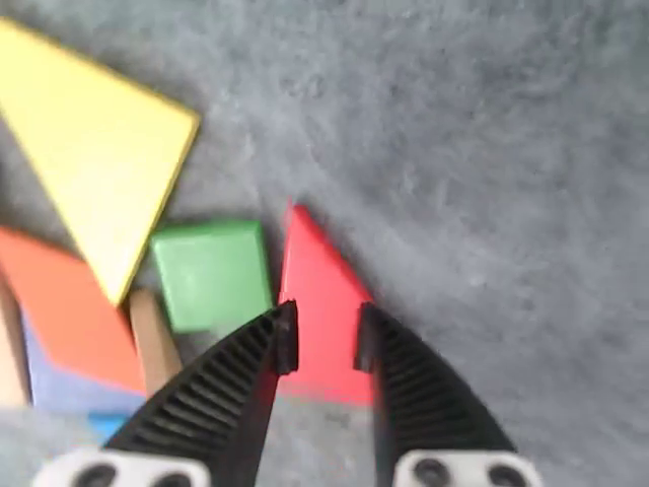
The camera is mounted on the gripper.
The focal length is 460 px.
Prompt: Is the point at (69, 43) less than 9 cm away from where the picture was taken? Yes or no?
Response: No

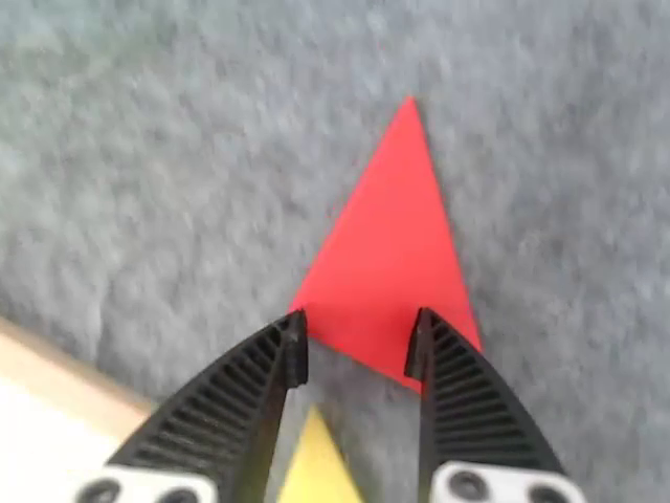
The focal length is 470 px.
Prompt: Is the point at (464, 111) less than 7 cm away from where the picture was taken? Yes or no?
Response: No

